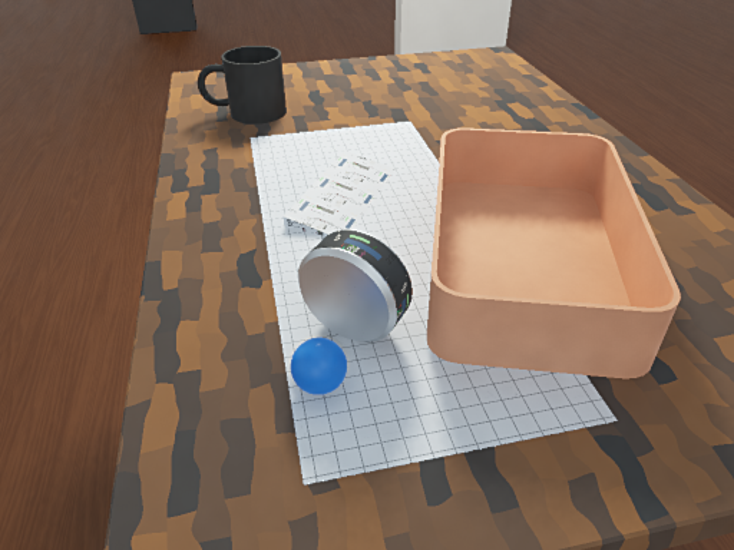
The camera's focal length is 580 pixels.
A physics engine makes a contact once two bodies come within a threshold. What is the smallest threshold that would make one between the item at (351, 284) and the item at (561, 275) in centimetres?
1.2 centimetres

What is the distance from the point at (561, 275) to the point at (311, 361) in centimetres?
24.9 centimetres

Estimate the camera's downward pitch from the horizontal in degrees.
38 deg

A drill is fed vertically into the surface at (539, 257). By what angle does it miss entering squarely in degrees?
0 deg

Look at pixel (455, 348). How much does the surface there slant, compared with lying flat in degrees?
90 deg

